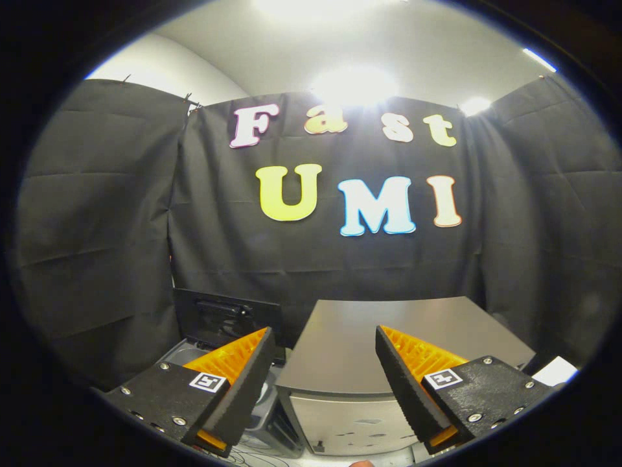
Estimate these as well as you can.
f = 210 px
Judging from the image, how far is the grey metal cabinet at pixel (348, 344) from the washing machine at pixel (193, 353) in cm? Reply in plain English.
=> Going straight from the grey metal cabinet at pixel (348, 344) to the washing machine at pixel (193, 353) covers 56.5 cm.
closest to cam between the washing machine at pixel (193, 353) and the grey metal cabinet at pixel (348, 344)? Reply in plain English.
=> Of the washing machine at pixel (193, 353) and the grey metal cabinet at pixel (348, 344), the shallower in depth is the grey metal cabinet.
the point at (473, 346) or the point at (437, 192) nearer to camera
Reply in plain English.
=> When the point at (473, 346) and the point at (437, 192) are compared by distance to the camera, the closer is the point at (473, 346).
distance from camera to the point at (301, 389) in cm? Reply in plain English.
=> From where the picture was taken, the point at (301, 389) is about 18.9 cm away.
